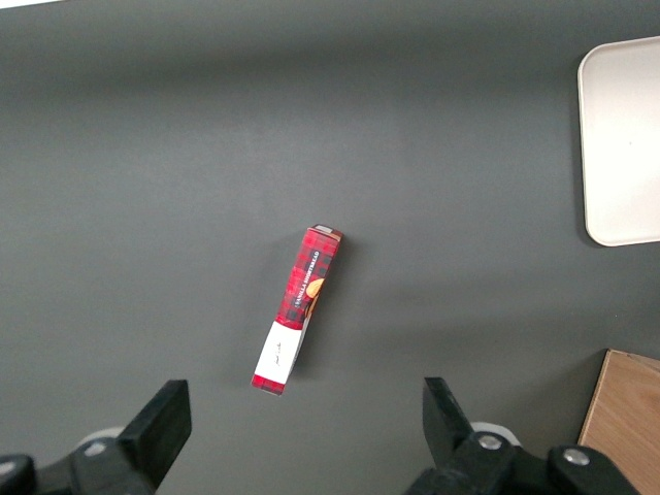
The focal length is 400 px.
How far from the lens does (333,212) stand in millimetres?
550

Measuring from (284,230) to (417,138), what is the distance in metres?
0.219

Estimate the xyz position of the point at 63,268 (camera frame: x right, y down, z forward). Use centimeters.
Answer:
(-38.8, 2.3, 57.3)

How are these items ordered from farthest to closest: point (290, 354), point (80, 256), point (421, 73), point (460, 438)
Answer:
1. point (80, 256)
2. point (421, 73)
3. point (290, 354)
4. point (460, 438)

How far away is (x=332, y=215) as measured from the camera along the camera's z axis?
1.806 ft

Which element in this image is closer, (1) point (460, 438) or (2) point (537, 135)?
(1) point (460, 438)

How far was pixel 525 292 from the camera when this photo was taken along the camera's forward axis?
0.553m

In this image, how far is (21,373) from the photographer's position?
592 millimetres

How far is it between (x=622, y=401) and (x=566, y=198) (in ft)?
0.894

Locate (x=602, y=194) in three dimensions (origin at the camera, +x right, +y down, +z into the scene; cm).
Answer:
(36.3, -7.9, 53.5)

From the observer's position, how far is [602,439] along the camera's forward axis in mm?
540

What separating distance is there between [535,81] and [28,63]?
682 mm

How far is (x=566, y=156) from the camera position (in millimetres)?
533

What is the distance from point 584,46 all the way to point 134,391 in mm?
788

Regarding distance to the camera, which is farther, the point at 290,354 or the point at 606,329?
the point at 606,329

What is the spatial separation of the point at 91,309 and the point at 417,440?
1.706ft

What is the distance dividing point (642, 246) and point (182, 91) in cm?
66.4

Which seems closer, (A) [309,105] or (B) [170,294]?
(A) [309,105]

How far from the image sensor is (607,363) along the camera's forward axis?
54.8cm

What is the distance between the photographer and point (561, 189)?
0.537m

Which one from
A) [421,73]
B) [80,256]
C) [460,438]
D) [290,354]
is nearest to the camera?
[460,438]

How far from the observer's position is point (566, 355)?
1.839 feet

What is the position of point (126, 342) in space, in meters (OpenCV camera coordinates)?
(-0.302, 0.132, 0.582)
